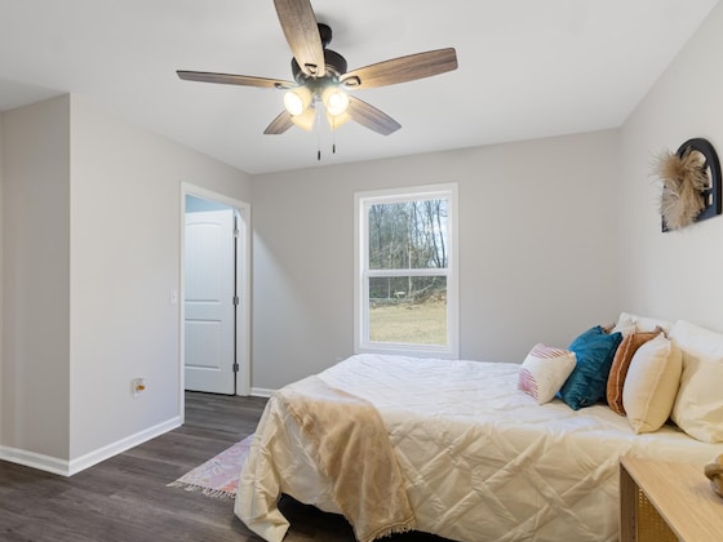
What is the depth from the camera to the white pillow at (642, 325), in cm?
225.4
